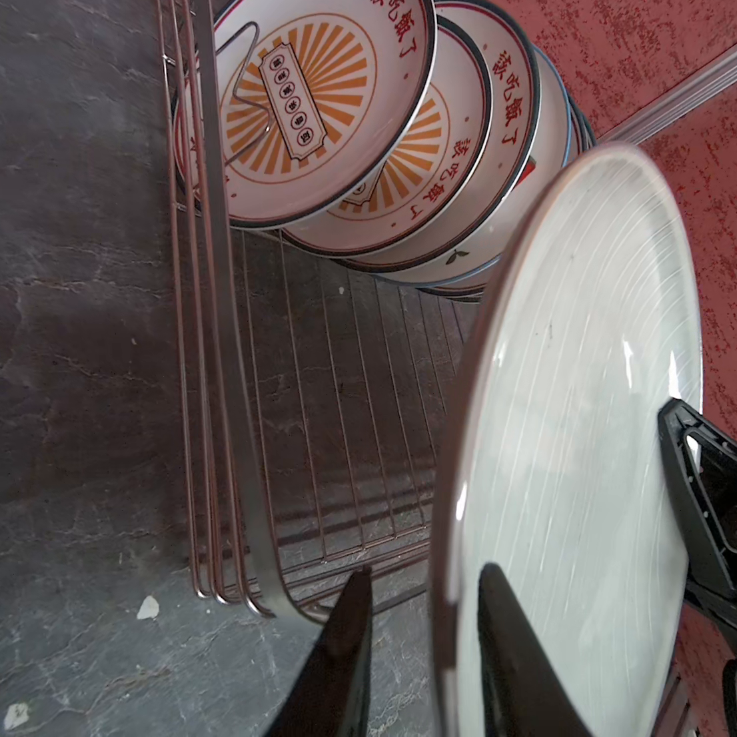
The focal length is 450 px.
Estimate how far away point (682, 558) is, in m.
0.212
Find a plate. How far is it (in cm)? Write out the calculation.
Pixel: (411, 188)
Edge pixels: (338, 256), (483, 57)
Span in pixels = √((483 - 338)² + (256 - 57)²) = 246 px
Real span ≈ 15.4 cm
Distance from the camera = focal length × real span / span in pixels = 450 × 15.4 / 246 = 28.2 cm
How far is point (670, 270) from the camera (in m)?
0.187
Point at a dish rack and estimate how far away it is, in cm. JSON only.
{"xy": [318, 355], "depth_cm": 33.4}
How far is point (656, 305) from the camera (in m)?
0.191
